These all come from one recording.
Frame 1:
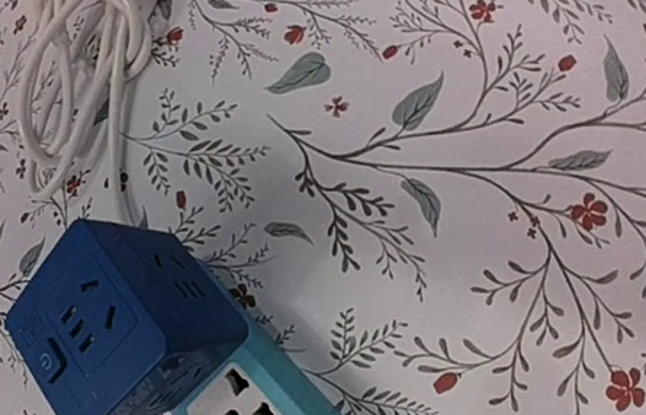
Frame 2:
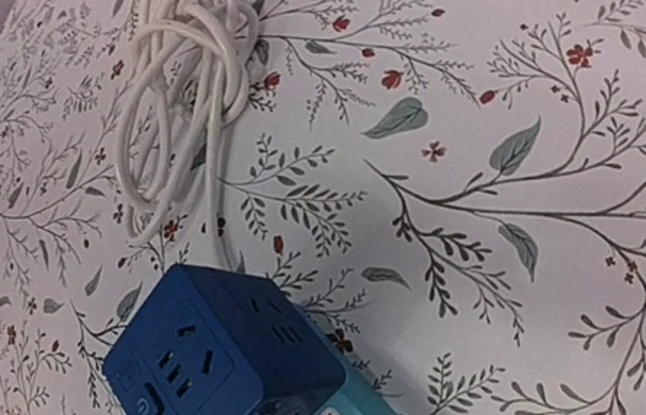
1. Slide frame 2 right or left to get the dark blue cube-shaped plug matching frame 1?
left
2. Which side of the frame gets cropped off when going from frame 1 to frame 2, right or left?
right
